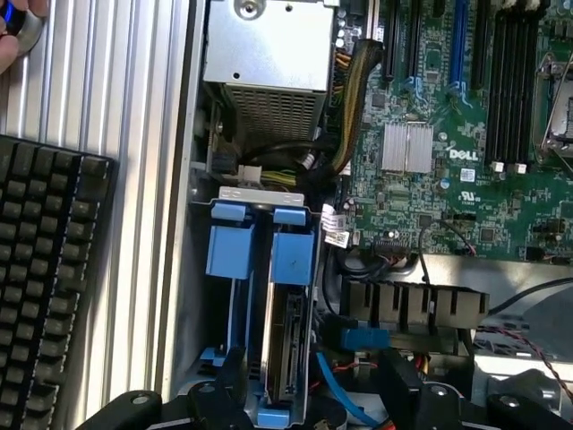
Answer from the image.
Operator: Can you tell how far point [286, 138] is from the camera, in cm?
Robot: 27.4 cm
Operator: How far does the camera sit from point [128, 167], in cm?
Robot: 34.0 cm
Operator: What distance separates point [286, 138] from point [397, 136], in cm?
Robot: 10.3 cm
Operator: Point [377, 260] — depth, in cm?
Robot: 31.3 cm
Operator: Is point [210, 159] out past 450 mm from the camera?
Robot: no
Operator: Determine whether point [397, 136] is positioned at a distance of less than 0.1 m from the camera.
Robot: no
